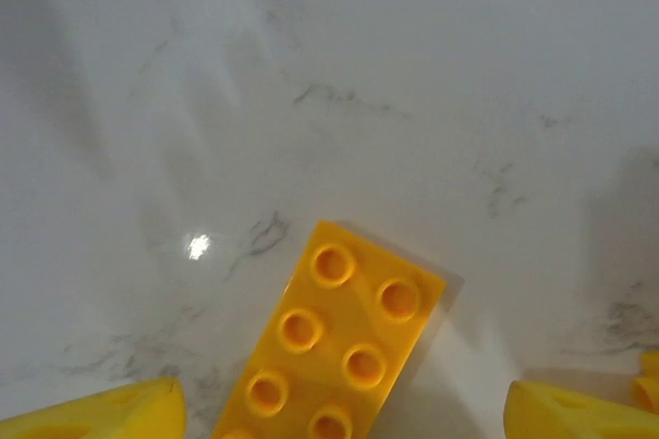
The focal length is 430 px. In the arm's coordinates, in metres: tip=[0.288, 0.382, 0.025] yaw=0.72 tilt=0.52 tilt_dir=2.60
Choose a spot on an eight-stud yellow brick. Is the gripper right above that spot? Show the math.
Eight-stud yellow brick: pixel (326, 376)
Spot straight below the gripper: (345, 403)
Offset right in the picture: about -0.005 m
Offset up in the picture: about 0.005 m
Picture right, in the arm's axes = (cos(yaw), sin(yaw)) = (cos(0.72), sin(0.72)) = (0.752, 0.659)
Picture up, in the arm's axes = (-sin(yaw), cos(yaw)) = (-0.659, 0.752)
Move = offset right * picture right + offset up * picture up = -0.005 * (0.752, 0.659) + 0.005 * (-0.659, 0.752) = (-0.007, 0.000) m
New position = tip + move = (0.288, 0.382) + (-0.007, 0.000) = (0.281, 0.382) m
Distance to move = sqrt((-0.007)^2 + 0.000^2) = 0.007 m
Lined up (within 0.02 m)? 0.007 < 0.02, so yes
